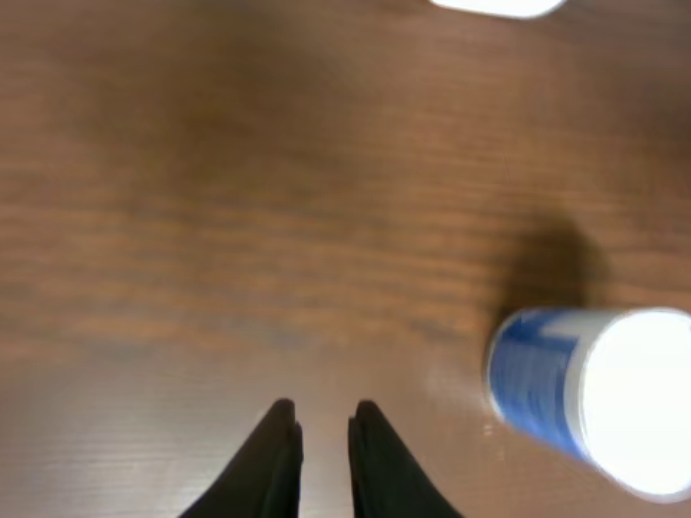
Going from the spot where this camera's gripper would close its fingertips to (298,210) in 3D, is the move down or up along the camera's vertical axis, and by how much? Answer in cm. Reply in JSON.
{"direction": "up", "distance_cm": 6.0}

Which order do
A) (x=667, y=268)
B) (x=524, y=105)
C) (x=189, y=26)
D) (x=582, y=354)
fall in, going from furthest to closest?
(x=667, y=268) > (x=524, y=105) > (x=189, y=26) > (x=582, y=354)

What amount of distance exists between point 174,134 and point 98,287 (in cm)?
8.4

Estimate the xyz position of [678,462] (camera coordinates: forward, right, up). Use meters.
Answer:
(0.212, 0.147, -0.090)

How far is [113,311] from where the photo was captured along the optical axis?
0.22 meters

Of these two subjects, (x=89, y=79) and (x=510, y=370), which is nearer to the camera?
(x=89, y=79)

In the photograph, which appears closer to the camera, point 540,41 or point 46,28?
point 46,28

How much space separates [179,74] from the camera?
0.769 feet

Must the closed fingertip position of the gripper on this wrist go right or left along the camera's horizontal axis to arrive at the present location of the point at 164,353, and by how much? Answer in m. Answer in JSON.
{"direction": "left", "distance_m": 0.083}

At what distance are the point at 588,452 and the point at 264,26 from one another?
25.9 cm

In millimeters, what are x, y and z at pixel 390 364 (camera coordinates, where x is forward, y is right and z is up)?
(260, 25, -58)

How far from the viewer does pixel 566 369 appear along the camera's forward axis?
0.21 m

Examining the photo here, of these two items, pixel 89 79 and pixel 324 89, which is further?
pixel 324 89

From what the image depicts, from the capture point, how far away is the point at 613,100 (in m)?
0.32

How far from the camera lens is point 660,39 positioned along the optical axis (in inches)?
13.09

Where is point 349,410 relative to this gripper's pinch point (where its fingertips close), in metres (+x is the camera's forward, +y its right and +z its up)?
(0.157, 0.007, -0.048)

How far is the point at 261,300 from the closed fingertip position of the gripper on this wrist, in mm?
151

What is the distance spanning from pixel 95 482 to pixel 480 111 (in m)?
0.29

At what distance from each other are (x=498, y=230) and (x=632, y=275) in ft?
0.34

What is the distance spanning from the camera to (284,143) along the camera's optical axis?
0.816 ft

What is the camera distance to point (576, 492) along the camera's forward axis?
292mm

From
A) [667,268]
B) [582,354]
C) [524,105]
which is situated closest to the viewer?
[582,354]

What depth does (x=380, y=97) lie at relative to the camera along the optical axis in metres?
0.27

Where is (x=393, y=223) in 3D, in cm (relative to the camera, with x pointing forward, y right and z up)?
(26.5, 2.7, 2.0)

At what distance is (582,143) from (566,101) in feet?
0.09

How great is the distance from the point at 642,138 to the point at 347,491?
0.29m

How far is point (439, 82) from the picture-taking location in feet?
0.92
